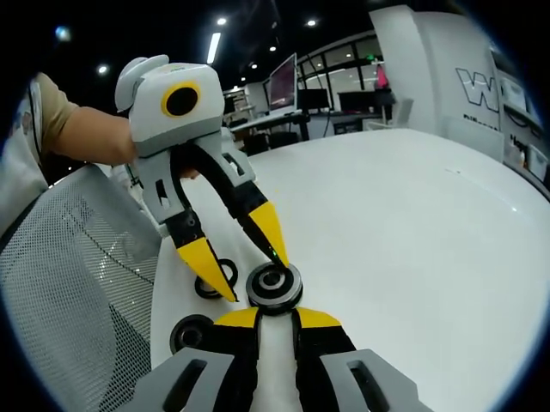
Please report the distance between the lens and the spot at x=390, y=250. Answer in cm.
14.9 cm
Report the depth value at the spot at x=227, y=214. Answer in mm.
265 mm
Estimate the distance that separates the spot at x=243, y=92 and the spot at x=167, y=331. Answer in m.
4.695 m
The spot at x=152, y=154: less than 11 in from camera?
Yes
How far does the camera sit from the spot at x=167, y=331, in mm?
114 mm
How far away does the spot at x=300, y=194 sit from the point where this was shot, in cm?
27.3 cm
